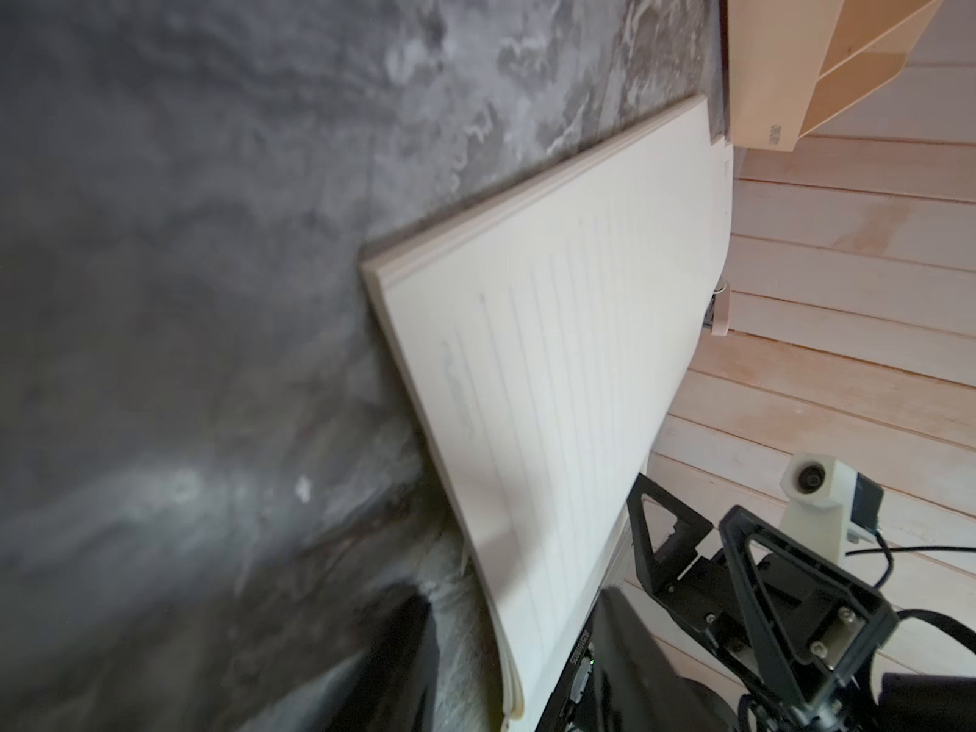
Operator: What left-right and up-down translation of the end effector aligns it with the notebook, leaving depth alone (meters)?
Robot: 0.006 m right, then 0.059 m up
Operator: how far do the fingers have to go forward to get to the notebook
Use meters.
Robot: 0.028 m
